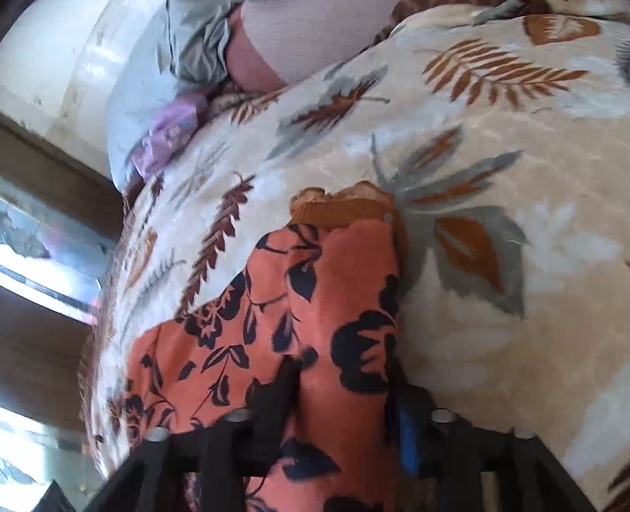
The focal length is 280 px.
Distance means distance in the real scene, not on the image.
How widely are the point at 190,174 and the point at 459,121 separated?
1.564 ft

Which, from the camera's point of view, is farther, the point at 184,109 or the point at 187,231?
the point at 184,109

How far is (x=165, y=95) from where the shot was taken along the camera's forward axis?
48.7 centimetres

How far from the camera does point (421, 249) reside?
0.454 feet

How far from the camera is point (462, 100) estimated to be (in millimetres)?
187

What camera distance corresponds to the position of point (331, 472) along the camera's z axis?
0.213ft

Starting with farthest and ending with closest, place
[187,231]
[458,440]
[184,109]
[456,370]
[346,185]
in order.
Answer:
1. [184,109]
2. [187,231]
3. [346,185]
4. [456,370]
5. [458,440]

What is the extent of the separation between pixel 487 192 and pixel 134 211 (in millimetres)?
824

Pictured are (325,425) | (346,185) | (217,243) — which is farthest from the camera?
(217,243)

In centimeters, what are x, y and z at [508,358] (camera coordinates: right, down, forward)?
(7.8, 4.0, 8.6)

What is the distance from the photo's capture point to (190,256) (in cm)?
33.3

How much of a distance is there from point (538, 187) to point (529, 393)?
0.112 m

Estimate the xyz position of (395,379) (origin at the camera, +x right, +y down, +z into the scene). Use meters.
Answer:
(0.029, 0.044, 0.090)

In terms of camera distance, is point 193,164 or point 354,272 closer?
point 354,272

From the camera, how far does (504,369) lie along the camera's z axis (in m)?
0.086

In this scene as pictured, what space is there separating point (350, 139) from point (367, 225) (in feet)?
0.527

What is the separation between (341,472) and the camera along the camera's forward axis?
65mm

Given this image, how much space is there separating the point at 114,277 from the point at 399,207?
759 mm

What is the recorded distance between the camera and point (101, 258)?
872mm

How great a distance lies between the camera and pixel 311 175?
0.821ft

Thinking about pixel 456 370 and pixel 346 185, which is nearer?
pixel 456 370

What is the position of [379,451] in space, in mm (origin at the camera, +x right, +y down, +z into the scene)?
(20, 63, 72)

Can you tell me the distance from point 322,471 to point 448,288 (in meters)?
0.095
